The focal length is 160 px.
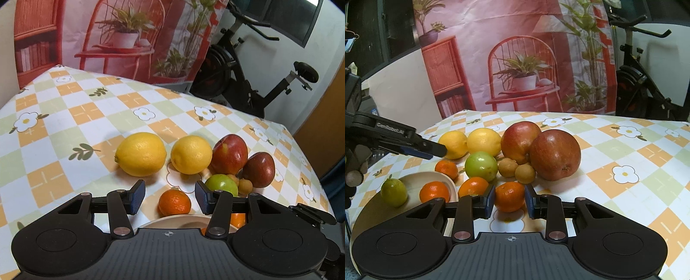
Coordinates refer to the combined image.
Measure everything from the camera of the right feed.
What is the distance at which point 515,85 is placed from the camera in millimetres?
865

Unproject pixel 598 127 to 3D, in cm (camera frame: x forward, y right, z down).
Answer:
(30.2, 18.6, -4.8)

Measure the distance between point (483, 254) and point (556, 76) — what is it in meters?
1.002

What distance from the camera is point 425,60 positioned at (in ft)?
2.277

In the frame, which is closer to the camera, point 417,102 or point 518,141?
point 518,141

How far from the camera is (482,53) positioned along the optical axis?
0.746m

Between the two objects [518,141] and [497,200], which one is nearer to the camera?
[497,200]

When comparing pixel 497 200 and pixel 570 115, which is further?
pixel 570 115

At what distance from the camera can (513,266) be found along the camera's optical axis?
41mm

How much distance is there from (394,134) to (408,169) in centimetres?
21.5

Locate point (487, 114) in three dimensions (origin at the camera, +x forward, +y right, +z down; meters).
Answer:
(0.538, -0.078, -0.123)

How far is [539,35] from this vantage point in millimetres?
737

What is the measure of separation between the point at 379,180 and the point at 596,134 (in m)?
0.504

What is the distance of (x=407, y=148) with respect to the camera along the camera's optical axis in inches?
6.68

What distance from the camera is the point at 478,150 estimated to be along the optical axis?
0.847 ft

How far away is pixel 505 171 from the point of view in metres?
0.218

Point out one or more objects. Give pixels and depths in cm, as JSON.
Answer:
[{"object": "mandarin", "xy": [509, 196], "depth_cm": 13.4}]

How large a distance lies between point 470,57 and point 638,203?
903 mm
